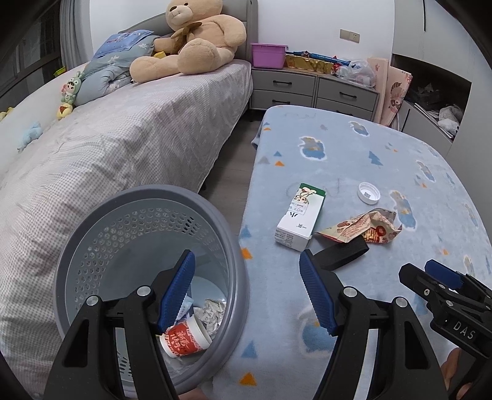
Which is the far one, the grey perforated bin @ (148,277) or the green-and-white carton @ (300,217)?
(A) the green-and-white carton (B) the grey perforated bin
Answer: (B) the grey perforated bin
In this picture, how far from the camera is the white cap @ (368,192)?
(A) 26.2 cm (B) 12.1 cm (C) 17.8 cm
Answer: (A) 26.2 cm
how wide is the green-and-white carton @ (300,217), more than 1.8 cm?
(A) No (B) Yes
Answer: (B) Yes
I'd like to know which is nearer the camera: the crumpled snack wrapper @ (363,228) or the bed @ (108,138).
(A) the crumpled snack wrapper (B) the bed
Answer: (A) the crumpled snack wrapper
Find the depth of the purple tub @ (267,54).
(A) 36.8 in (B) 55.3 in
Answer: (A) 36.8 in
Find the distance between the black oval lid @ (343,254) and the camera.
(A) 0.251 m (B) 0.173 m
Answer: (B) 0.173 m
